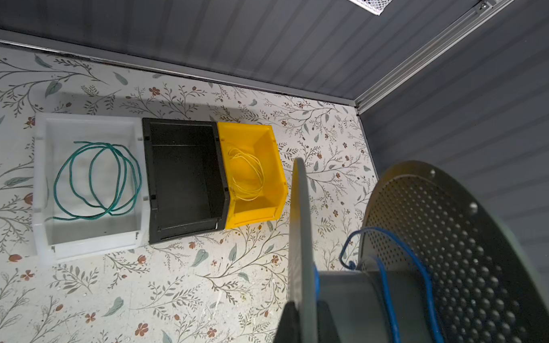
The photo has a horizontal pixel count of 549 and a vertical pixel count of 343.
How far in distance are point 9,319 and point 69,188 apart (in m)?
0.162

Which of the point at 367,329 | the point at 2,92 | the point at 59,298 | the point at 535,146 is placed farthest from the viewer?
the point at 535,146

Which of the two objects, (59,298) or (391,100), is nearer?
(59,298)

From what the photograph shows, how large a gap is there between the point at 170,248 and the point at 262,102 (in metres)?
0.381

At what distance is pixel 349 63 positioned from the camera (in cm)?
74.1

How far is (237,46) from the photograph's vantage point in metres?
0.615

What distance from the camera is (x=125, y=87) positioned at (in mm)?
540

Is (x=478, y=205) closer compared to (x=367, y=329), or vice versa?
(x=478, y=205)

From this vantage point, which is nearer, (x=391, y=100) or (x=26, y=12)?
(x=26, y=12)

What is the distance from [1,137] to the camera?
1.412ft

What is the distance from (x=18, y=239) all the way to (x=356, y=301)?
0.467 meters

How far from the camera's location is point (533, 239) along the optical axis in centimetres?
54.4

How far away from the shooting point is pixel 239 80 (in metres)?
0.684

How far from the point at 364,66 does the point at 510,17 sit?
0.350 metres

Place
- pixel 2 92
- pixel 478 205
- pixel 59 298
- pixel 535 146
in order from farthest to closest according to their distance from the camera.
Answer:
1. pixel 535 146
2. pixel 2 92
3. pixel 59 298
4. pixel 478 205

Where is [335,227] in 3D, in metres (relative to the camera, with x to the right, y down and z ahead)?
(0.156, 0.131, 0.676)

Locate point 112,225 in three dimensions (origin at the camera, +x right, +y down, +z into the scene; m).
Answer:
(-0.247, 0.077, 0.453)

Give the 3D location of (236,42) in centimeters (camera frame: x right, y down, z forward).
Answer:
(-7.9, -26.7, 60.1)

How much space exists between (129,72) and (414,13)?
63.6cm

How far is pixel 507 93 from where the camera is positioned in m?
0.576

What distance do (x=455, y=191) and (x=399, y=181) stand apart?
5.0 cm

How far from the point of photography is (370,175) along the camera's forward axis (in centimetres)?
81.2

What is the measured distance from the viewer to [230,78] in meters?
0.673
